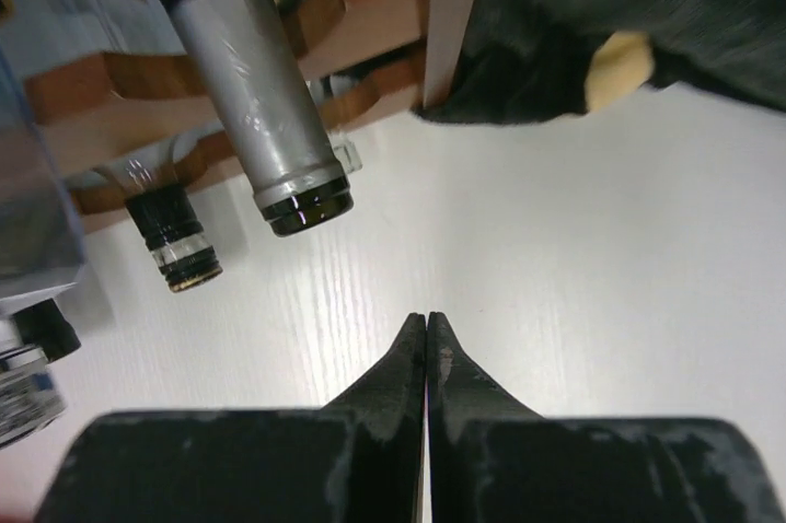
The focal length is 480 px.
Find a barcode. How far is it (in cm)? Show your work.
Location: (11, 408)
Edge pixels: (3, 386), (21, 428)
Span in pixels = √((21 - 3)² + (428 - 386)²) = 46 px
Physical span ≈ 1.2 cm
Depth = focal length · physical span / span in pixels = 480 · 1.2 / 46 = 12.5 cm
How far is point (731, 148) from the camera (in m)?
0.293
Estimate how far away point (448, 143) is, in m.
0.289
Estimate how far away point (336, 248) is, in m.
0.295
